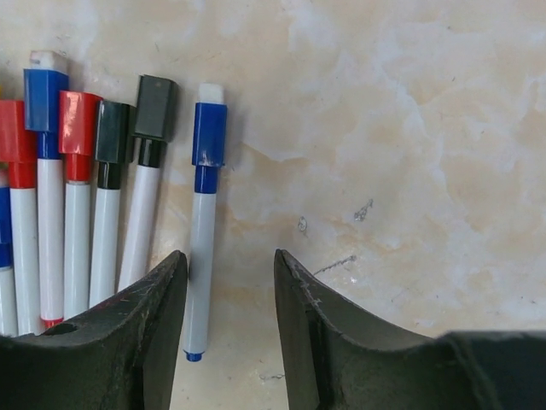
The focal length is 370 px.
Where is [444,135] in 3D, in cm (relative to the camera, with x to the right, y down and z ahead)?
(6.8, -2.8, 15.3)

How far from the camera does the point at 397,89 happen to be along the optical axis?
0.149 metres

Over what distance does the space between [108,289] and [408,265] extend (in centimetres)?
12.5

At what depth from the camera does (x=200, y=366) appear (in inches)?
6.28

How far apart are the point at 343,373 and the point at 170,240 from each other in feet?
0.371

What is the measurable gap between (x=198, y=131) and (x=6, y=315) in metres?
0.111

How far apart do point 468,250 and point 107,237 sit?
0.487 ft

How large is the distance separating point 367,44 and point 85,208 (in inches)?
5.05

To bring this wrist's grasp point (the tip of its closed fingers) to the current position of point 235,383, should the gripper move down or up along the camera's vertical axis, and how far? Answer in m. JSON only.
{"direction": "down", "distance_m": 0.058}

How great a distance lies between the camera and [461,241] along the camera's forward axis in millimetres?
159

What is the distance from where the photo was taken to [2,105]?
0.127 metres

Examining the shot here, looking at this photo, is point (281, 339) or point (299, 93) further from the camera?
point (299, 93)

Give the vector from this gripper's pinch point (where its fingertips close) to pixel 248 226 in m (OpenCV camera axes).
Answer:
(0.007, -0.012, 0.005)

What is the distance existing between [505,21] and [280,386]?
17.3 centimetres

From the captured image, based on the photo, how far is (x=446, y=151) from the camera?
15.4 centimetres

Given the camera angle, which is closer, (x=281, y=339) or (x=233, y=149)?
(x=281, y=339)

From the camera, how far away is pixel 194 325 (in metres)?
0.151

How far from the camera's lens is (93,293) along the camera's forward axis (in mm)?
145

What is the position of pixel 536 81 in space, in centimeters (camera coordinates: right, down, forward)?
(10.2, -4.8, 15.2)

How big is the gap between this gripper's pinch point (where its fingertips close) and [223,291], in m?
0.018

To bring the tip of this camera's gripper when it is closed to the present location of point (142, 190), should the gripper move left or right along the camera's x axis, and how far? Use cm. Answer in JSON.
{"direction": "left", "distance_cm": 3.4}

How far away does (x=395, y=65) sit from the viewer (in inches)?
5.83

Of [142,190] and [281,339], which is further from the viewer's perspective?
[142,190]

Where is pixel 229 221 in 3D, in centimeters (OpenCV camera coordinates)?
(-1.8, 0.7, 15.2)

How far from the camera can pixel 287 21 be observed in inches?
5.65
